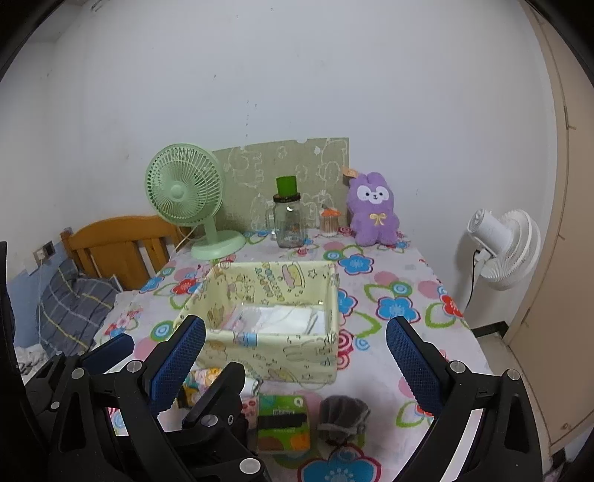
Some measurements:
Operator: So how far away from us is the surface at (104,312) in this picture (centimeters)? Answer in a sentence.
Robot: The estimated depth of the surface at (104,312) from the camera is 69.0cm.
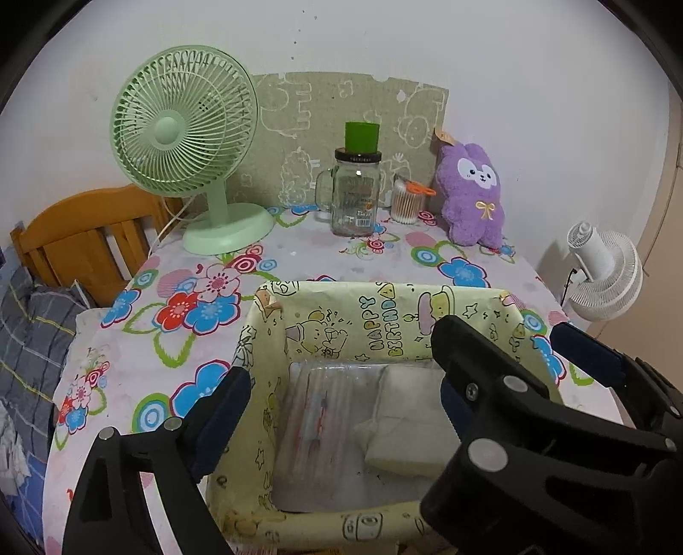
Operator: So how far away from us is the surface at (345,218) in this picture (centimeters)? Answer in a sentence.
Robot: The estimated depth of the surface at (345,218) from the camera is 40.7cm.
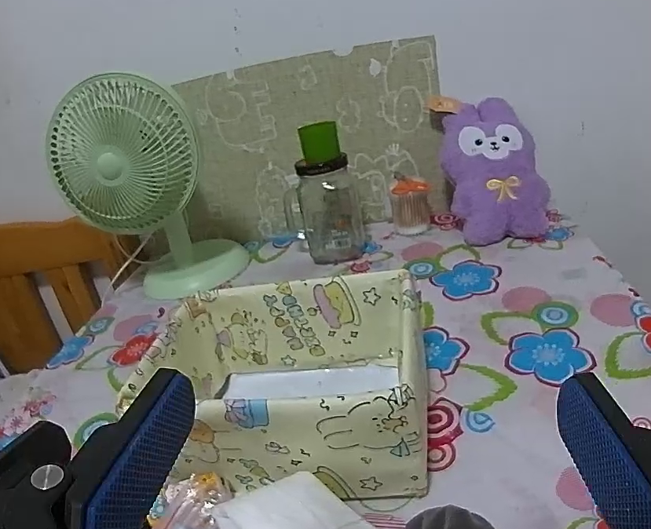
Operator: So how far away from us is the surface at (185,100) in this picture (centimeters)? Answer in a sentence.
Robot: The estimated depth of the surface at (185,100) from the camera is 74.2cm.
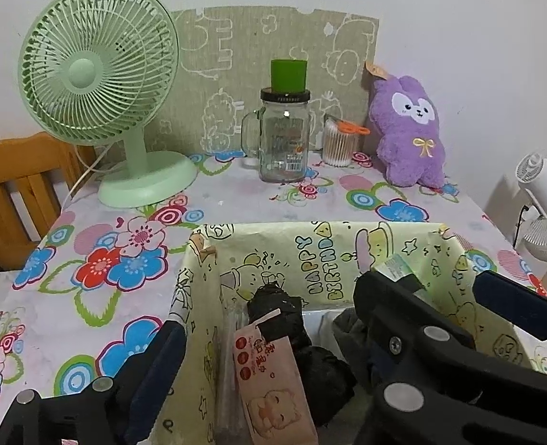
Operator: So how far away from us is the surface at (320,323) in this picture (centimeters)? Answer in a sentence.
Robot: The estimated depth of the surface at (320,323) from the camera is 23.0cm.
